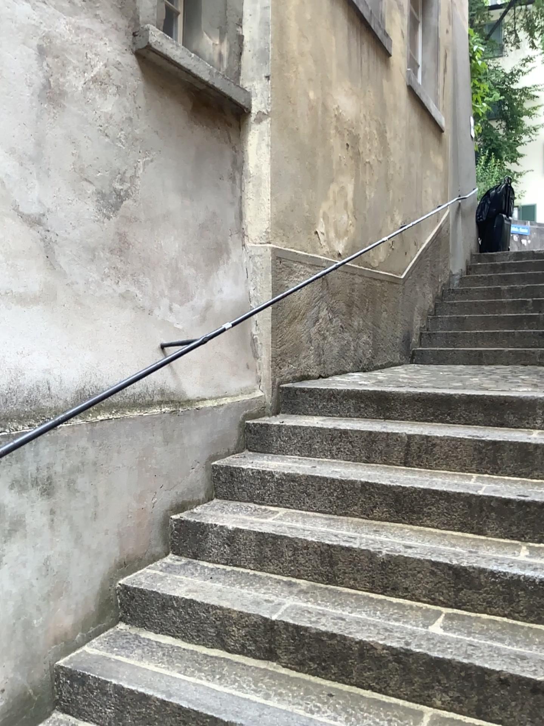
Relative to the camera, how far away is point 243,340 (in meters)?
3.15

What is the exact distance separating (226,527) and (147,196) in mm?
1455

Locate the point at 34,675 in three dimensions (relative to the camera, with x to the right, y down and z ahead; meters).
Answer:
(-0.75, 1.01, 1.90)

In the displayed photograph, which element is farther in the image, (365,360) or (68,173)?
(365,360)

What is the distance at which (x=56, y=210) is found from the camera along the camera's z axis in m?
2.21

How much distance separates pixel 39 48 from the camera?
2191 millimetres

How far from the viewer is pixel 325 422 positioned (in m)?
2.88

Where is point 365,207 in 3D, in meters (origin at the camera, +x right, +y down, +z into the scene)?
(0.71, -1.11, 4.53)

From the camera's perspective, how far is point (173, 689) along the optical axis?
181cm

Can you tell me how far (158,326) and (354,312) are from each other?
1.96 metres

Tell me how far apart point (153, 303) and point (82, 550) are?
1046 millimetres

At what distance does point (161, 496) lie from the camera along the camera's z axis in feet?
8.12

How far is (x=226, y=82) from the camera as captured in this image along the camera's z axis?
3.17m

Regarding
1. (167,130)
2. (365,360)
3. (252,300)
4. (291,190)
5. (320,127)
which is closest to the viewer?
(167,130)

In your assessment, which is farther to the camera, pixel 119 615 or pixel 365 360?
pixel 365 360

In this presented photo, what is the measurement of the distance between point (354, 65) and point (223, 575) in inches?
145

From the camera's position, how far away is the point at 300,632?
6.26 feet

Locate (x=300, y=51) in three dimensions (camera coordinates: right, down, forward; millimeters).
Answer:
(178, -1833, 3633)

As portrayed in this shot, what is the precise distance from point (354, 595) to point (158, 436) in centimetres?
98

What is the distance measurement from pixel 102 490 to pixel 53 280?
2.56ft

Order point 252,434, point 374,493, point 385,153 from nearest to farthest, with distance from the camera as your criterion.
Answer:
point 374,493 → point 252,434 → point 385,153

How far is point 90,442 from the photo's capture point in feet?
7.06

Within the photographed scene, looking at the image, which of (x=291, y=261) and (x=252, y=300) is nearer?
(x=252, y=300)
